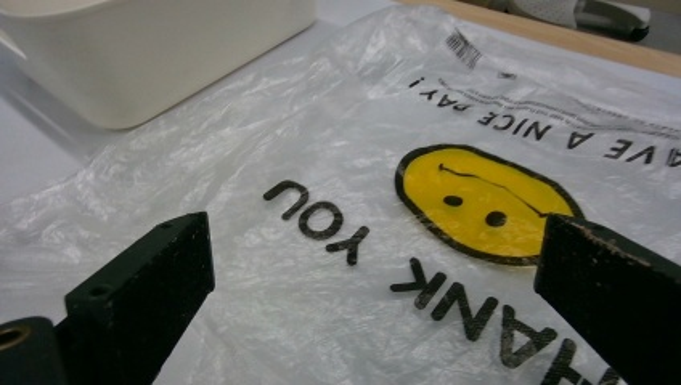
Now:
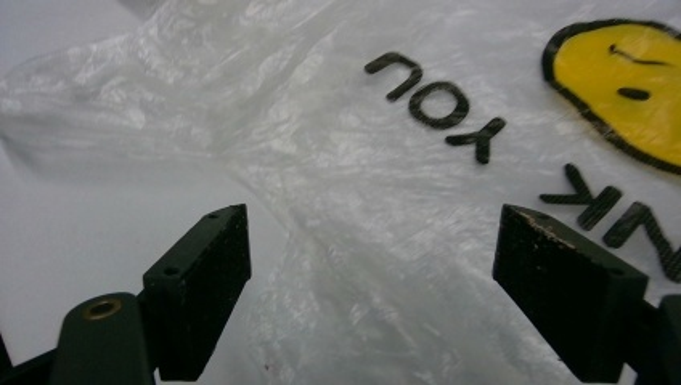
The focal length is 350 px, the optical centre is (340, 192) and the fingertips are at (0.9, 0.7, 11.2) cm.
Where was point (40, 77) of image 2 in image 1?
out of view
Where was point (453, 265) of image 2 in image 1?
[329, 350]
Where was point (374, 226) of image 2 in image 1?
[270, 325]
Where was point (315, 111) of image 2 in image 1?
[225, 235]
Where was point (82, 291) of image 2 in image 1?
out of view
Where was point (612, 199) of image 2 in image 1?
[439, 282]
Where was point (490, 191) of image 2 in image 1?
[356, 286]
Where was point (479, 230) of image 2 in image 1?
[347, 319]
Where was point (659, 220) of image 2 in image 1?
[467, 295]
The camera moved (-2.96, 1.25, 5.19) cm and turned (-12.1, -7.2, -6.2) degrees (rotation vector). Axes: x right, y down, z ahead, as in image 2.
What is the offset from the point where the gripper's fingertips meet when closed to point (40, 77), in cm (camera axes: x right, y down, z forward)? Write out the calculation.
In image 1: out of view, so can't triangulate
Estimated depth: about 18.9 cm
Right of the camera = (x - centre x) * depth / focal length = (40 - 340) * 18.9 / 350 = -16.2 cm
Down from the camera = (y - centre y) * depth / focal length = (77 - 192) * 18.9 / 350 = -6.2 cm
Offset = (right, down, depth) - fingertips = (-16.2, -6.2, 18.9) - (0.9, 0.7, 11.2) = (-17.1, -6.9, 7.7) cm
Between the fingers? no
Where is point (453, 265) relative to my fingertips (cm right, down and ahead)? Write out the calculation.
In image 1: (329, 350)
Lens distortion: small
With the camera's turn undone = (329, 350) rotated by (12.1, 7.2, 6.2) degrees = (360, 268)
Parallax in x = 360 - 453 = -93 px
Pixels from centre = 360 - 340 = 20 px
Depth = (focal length * move right - pixels from centre * move ahead) / parallax = (350 * (-2.96) - 20 * 5.19) / (-93) = (-1036 - 103.8) / (-93) = -1139.8 / (-93) = 12.3 cm
Right of the camera = (x - centre x) * depth / focal length = (453 - 340) * 12.3 / 350 = 4.0 cm
Down from the camera = (y - centre y) * depth / focal length = (265 - 192) * 12.3 / 350 = 2.6 cm
Offset = (right, down, depth) - fingertips = (4.0, 2.6, 12.3) - (0.9, 0.7, 11.2) = (3.1, 1.9, 1.1) cm
Between the fingers? no
